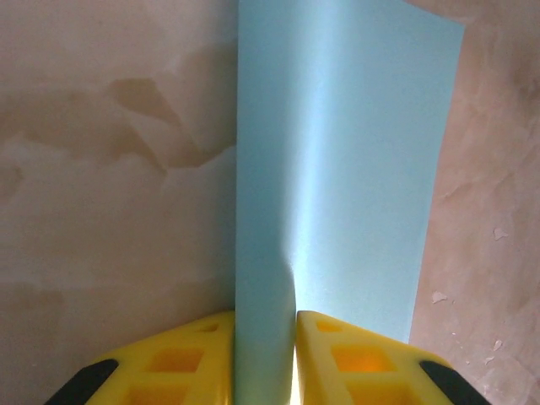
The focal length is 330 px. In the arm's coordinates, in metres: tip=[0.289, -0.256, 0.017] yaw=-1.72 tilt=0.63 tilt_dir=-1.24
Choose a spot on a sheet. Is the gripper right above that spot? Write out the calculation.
Sheet: at (337, 160)
Where the gripper would land: (267, 326)
Gap right in the picture ≈ 0.024 m
Gap up in the picture ≈ 0.045 m
Picture right, in the arm's axes = (cos(yaw), sin(yaw)) = (cos(-1.72), sin(-1.72)) = (-0.149, -0.989)
Picture up, in the arm's axes = (-sin(yaw), cos(yaw)) = (0.989, -0.149)
Move = gap right × picture right + gap up × picture up = 0.024 × (-0.149, -0.989) + 0.045 × (0.989, -0.149) = (0.041, -0.030) m
Goal = tip + move = (0.289, -0.256) + (0.041, -0.030) = (0.330, -0.286) m
Length of the move = √(0.041² + (-0.030)²) = 0.051 m
Lined up (within 0.02 m)? 0.051 ≥ 0.02, so no
